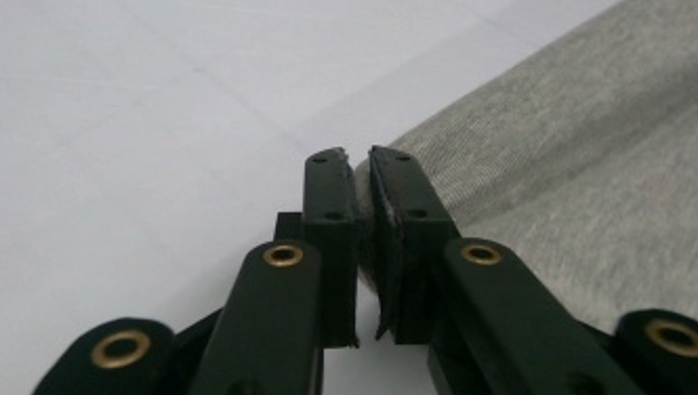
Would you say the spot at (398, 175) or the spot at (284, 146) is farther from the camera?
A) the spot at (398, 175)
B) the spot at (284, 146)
B
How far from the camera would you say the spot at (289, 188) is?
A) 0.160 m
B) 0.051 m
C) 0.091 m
A
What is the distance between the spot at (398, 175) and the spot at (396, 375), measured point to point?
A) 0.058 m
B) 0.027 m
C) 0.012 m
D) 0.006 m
A
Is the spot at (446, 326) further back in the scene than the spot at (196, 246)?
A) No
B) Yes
A
